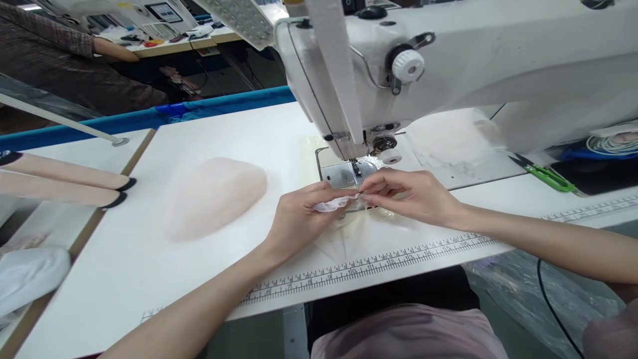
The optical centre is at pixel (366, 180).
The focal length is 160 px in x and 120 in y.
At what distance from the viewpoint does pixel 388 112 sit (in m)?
0.125

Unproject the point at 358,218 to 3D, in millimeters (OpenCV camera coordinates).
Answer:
(-12, 75, 237)

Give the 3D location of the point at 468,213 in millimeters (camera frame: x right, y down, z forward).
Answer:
(110, 47, 170)

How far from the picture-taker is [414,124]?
32.9 centimetres

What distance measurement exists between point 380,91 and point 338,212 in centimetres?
16.0

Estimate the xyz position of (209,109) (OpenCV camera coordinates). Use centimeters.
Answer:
(-49.3, -29.4, 50.2)

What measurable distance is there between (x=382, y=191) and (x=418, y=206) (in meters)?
0.056

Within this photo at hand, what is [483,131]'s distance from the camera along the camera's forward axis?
30.1cm

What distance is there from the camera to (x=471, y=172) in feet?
0.884

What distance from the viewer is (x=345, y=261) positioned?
210mm

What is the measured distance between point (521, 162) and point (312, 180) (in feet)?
1.214

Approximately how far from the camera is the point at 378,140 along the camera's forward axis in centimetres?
15.7

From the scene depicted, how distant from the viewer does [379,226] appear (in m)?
0.229

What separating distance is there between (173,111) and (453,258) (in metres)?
0.825

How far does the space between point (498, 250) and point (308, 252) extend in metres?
0.250

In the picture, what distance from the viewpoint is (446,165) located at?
0.908ft

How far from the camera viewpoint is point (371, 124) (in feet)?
0.447
